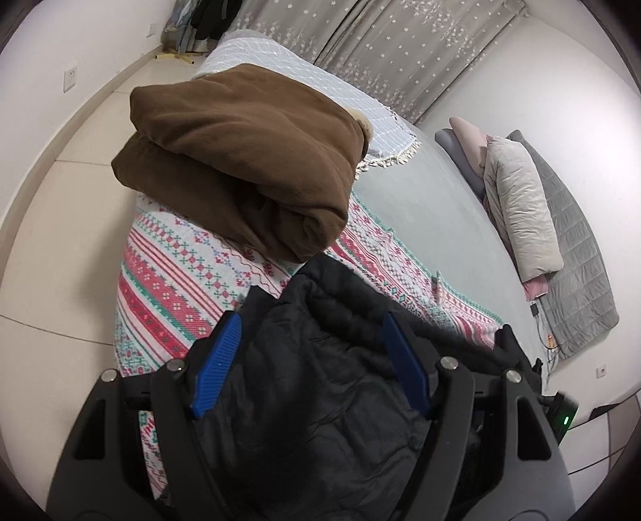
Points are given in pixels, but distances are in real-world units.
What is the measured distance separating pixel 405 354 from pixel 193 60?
218.9 centimetres

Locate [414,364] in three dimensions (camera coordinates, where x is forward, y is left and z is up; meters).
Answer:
(0.076, -0.036, -0.039)

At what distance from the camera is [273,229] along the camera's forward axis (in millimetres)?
231

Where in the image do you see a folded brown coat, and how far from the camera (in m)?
(240, 168), 0.192 m

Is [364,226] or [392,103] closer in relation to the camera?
[364,226]

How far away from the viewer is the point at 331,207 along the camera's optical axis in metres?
0.213

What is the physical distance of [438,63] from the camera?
5.824 ft

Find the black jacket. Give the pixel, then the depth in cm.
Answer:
(321, 401), 18.9 cm

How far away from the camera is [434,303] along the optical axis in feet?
1.263

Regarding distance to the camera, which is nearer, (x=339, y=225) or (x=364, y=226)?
(x=339, y=225)

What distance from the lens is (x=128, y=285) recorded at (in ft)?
0.593

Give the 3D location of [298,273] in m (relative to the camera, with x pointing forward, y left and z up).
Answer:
(0.249, 0.014, -0.018)

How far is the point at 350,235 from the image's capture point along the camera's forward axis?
1.212 feet

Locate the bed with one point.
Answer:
(421,217)

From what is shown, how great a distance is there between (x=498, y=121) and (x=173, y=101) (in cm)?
290.0

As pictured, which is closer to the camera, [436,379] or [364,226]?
[436,379]

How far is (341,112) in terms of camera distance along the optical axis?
0.370 m

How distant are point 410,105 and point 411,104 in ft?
0.075

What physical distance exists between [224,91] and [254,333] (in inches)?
10.30

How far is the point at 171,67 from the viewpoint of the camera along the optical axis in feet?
3.695
